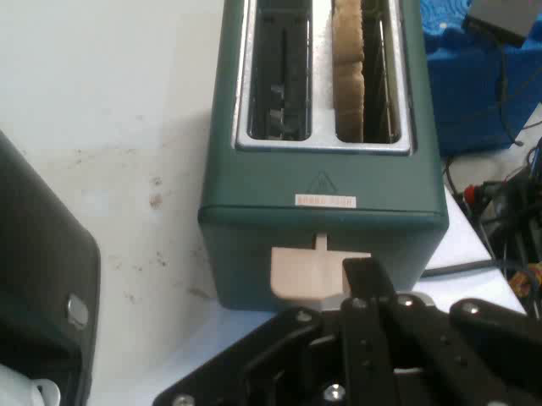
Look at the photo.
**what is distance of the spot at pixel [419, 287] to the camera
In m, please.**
Approximately 0.42 metres

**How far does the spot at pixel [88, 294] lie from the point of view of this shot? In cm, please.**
Approximately 39 centimetres

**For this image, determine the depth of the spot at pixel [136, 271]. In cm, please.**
Approximately 43 centimetres

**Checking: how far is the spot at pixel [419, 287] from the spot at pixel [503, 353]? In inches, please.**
Approximately 12 inches

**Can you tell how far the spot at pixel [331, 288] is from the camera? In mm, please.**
Approximately 257 millimetres

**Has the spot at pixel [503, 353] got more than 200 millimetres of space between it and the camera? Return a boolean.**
False

